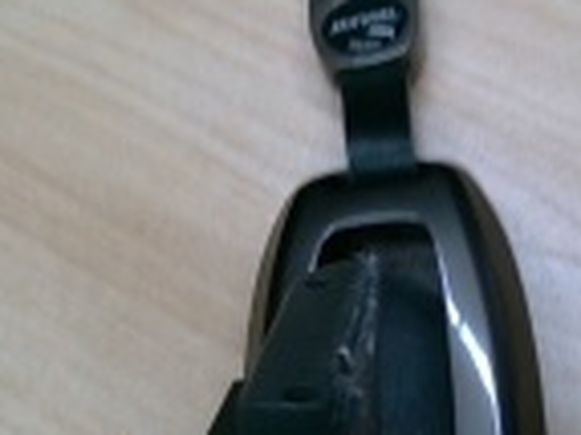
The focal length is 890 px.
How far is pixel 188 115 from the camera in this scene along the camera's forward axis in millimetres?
172

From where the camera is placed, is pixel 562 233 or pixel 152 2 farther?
pixel 152 2

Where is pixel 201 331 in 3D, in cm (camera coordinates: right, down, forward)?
(-1.4, 1.9, 14.7)

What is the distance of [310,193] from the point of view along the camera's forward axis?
14.0 centimetres

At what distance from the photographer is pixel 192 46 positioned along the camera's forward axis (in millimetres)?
182

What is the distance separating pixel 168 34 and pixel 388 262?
0.087m

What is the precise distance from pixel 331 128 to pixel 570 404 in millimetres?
67

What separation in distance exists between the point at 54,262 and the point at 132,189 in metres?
0.018

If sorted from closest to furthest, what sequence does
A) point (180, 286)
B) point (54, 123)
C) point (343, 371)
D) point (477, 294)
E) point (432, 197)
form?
1. point (343, 371)
2. point (477, 294)
3. point (432, 197)
4. point (180, 286)
5. point (54, 123)

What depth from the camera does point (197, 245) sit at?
15.6cm

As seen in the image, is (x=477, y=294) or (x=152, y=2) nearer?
(x=477, y=294)

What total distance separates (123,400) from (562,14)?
0.341 ft

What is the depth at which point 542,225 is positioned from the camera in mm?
141

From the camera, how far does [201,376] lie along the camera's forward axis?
142mm

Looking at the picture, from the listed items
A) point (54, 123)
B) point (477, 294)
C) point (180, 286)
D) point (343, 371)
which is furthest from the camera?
point (54, 123)

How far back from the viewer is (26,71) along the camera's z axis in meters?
0.189

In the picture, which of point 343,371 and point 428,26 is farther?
point 428,26

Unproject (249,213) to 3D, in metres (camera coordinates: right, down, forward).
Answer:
(-0.006, 0.000, 0.157)

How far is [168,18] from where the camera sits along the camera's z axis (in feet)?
0.615

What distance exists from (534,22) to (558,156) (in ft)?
0.101

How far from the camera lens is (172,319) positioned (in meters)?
0.149

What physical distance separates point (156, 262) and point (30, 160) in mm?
36

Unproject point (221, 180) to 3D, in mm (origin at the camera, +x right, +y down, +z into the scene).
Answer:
(-11, -6, 163)
